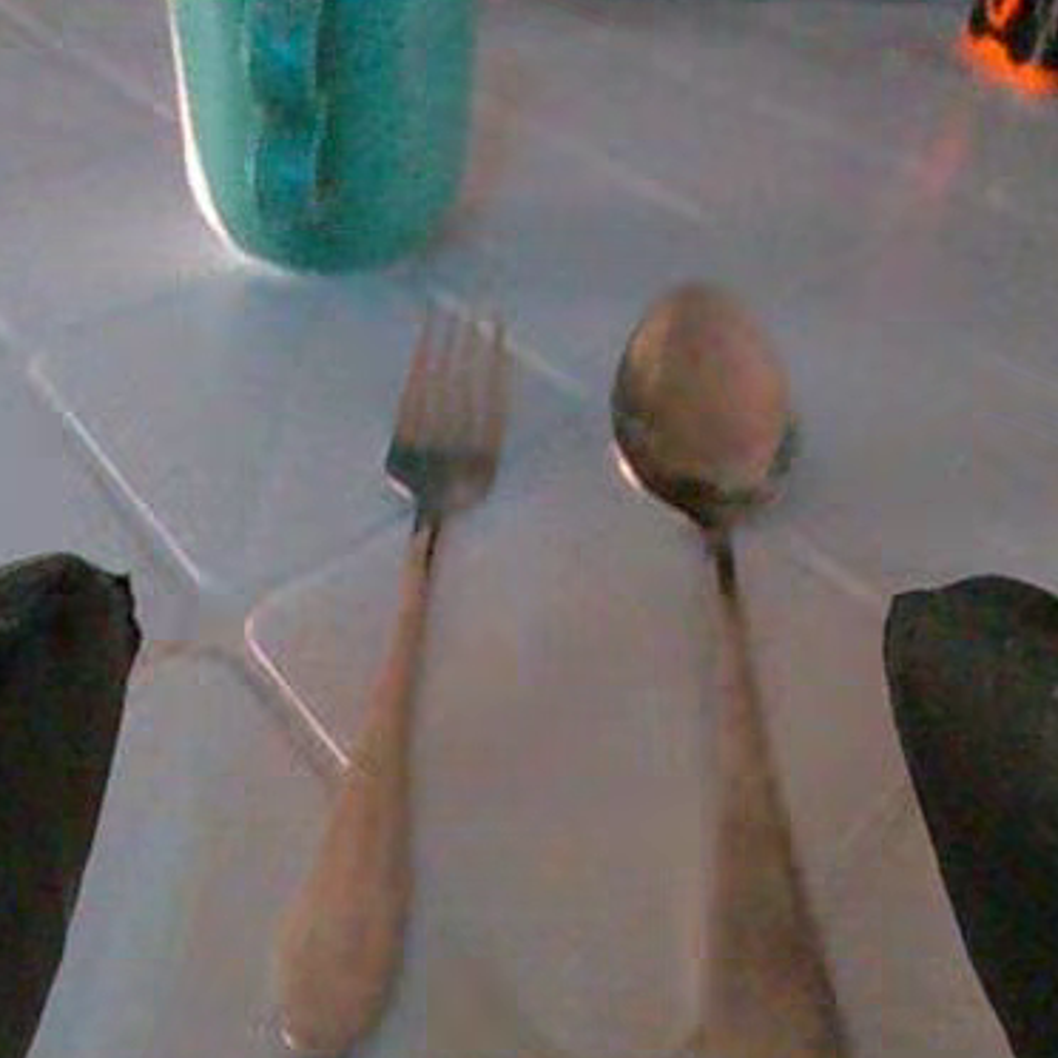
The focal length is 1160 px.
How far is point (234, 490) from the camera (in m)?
0.234
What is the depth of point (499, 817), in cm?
17.2
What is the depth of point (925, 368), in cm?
28.9
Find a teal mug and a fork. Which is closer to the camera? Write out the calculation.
Teal mug: at (319, 52), depth ~ 26.1 cm
Fork: at (393, 692), depth ~ 19.1 cm
Comparison: 19.1 < 26.1
Answer: fork
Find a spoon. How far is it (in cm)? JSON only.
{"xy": [740, 692], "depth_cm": 19.4}
